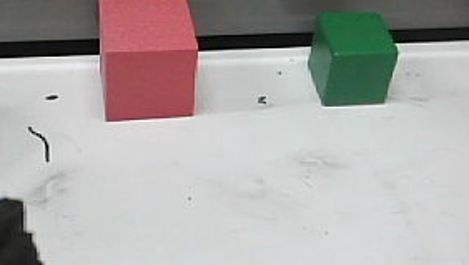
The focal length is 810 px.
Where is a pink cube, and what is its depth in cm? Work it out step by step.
Pixel: (148, 44)
Edge pixels: (101, 58), (197, 56)
Size in pixels = sqrt((197 - 101)^2 + (58 - 56)^2) = 96 px
Physical size ≈ 6.1 cm
Distance = focal length * physical size / size in pixels = 810 * 6.1 / 96 = 51.5 cm
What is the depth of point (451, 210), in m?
0.528
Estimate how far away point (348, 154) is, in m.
0.557
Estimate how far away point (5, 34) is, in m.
0.581
